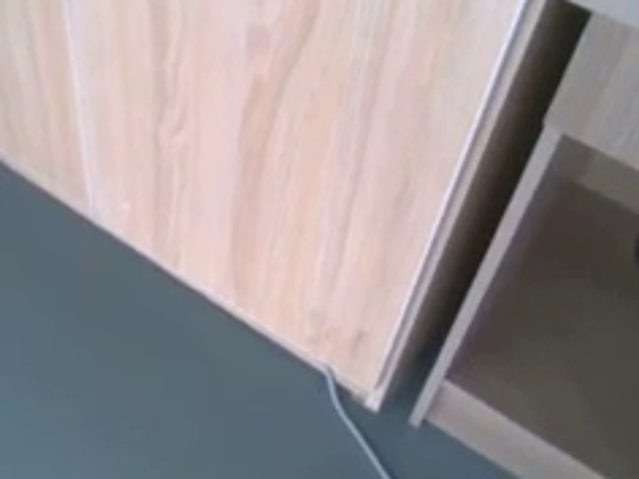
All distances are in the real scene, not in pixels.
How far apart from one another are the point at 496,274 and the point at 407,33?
268 mm

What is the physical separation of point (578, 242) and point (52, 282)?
25.56 inches

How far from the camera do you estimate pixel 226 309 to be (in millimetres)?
1135

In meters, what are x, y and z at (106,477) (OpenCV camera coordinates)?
(-0.234, 0.270, 0.979)

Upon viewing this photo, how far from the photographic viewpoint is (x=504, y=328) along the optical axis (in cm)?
104.3

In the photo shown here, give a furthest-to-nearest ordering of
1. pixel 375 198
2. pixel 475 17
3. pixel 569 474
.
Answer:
1. pixel 569 474
2. pixel 375 198
3. pixel 475 17

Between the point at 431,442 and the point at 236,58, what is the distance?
1.777 ft

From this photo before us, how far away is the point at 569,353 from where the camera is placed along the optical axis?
3.401ft

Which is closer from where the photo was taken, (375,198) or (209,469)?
(375,198)

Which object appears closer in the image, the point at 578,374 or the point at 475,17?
the point at 475,17

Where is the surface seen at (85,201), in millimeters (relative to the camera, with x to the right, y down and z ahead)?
(-278, -43, 1061)

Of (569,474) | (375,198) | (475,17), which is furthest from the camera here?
(569,474)

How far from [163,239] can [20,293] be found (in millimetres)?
222

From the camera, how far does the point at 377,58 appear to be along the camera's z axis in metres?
0.694

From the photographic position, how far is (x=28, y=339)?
41.79 inches

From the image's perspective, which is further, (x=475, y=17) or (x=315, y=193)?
(x=315, y=193)

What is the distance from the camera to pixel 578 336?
1.050m

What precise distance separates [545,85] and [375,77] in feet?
0.418

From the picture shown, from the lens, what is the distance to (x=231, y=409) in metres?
1.055

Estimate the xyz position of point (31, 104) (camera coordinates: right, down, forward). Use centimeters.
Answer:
(-31.9, -15.0, 98.2)

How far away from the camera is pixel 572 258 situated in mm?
1115

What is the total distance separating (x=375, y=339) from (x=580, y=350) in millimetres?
257

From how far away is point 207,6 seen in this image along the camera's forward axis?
0.749 metres
